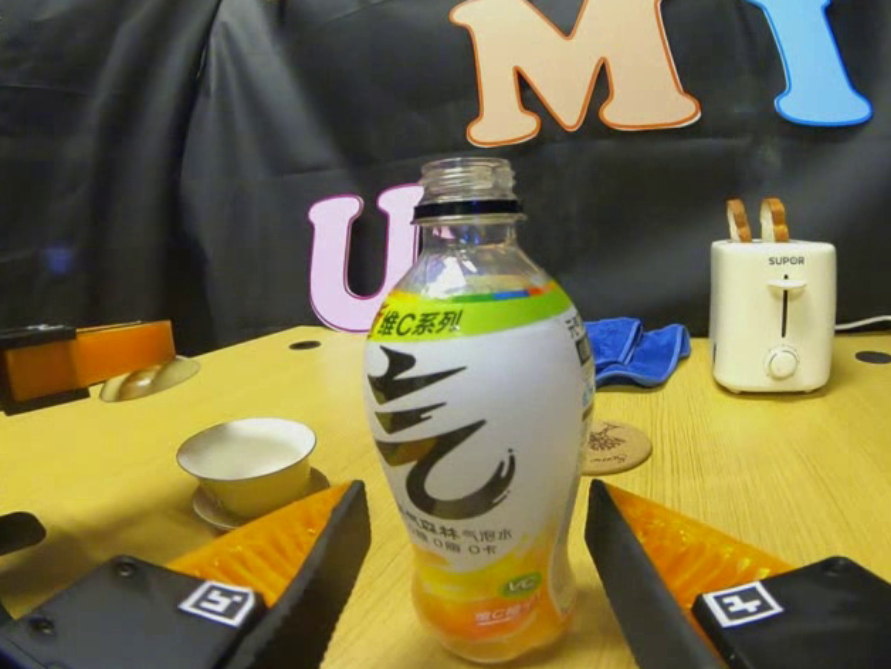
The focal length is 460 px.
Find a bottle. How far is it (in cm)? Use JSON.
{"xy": [476, 344], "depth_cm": 10.0}
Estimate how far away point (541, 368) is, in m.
0.103
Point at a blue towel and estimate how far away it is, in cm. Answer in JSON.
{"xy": [651, 355], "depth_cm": 57.2}
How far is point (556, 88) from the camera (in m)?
0.667
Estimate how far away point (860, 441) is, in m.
0.275
